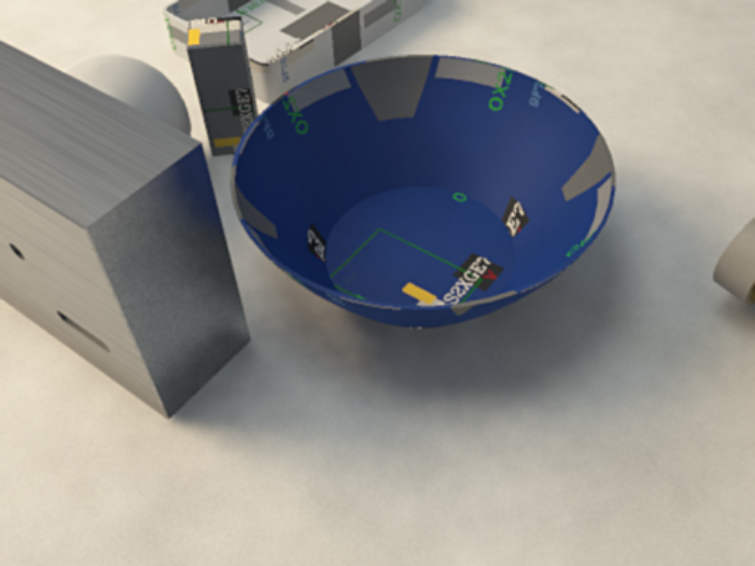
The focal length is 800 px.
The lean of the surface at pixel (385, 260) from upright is 90 deg.
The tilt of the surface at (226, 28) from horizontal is 0 deg.
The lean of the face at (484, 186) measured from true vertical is 37 deg.
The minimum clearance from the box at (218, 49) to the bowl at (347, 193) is 27 millimeters.
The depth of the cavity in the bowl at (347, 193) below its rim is 43 millimeters.
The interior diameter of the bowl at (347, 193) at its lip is 124 millimeters.
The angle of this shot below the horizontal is 49 deg.
